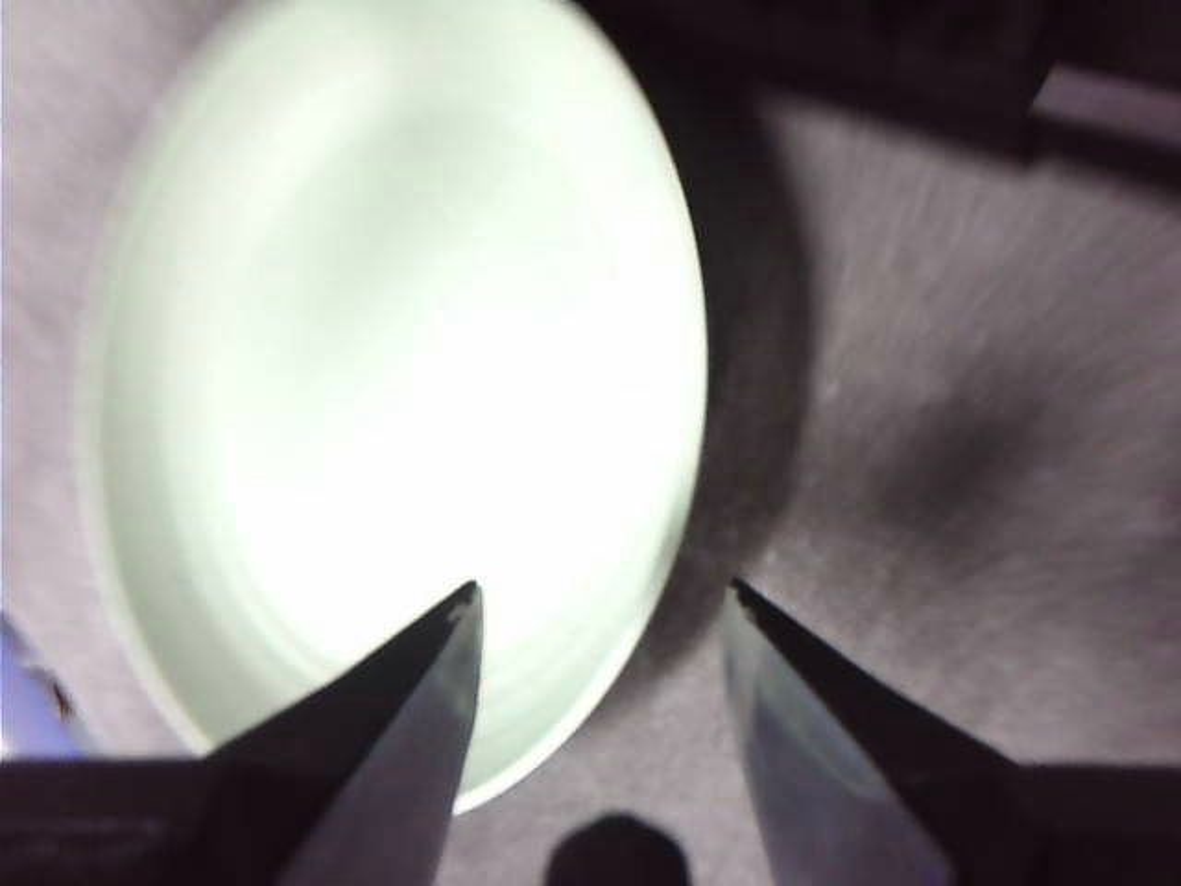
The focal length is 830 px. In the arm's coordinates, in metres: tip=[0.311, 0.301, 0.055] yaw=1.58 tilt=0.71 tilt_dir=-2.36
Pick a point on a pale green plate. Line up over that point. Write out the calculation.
Pale green plate: at (395, 351)
Spot straight below the gripper: (659, 595)
Gap right in the image ≈ -0.085 m
Gap up in the image ≈ 0.057 m
Image right, in the arm's axes = (cos(yaw), sin(yaw)) = (cos(1.58), sin(1.58)) = (-0.009, 1.000)
Image up, in the arm's axes = (-sin(yaw), cos(yaw)) = (-1.000, -0.009)
Move = gap right × image right + gap up × image up = -0.085 × (-0.009, 1.000) + 0.057 × (-1.000, -0.009) = (-0.056, -0.086) m
Target = tip + move = (0.311, 0.301) + (-0.056, -0.086) = (0.255, 0.215) m
Length of the move = √((-0.056)² + (-0.086)²) = 0.103 m
Lined up already (within 0.02 m)? 0.103 ≥ 0.02, so no
